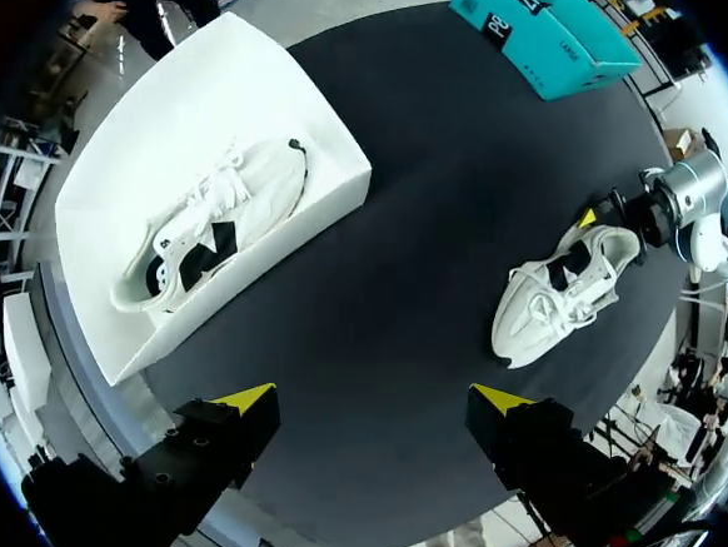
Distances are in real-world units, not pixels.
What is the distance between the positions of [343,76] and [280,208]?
0.227m

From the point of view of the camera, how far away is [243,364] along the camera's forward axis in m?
0.328

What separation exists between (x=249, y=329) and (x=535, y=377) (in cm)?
44.7

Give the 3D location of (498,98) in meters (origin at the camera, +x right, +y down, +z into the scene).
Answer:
(0.213, -0.291, 0.320)

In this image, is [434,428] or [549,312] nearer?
[549,312]

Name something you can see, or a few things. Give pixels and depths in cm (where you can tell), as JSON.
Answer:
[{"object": "open teal cardboard box", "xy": [546, 45]}, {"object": "white lace-up sneaker", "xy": [559, 296]}, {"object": "open white cardboard shoebox", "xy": [327, 194], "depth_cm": 18.4}]

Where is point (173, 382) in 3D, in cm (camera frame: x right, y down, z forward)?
(-31.9, 17.3, 32.5)

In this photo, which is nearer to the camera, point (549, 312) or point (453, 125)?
point (549, 312)

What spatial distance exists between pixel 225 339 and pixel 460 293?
32.8cm

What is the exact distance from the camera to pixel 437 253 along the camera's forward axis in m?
0.329

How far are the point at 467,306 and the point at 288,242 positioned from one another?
23.9 cm

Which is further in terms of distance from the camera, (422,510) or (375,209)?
(422,510)

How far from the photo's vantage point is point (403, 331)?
1.091ft

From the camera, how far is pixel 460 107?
1.049ft

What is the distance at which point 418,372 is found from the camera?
336 millimetres

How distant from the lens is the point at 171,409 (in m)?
0.328

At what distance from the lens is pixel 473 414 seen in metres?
0.098

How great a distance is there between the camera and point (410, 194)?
0.324 m
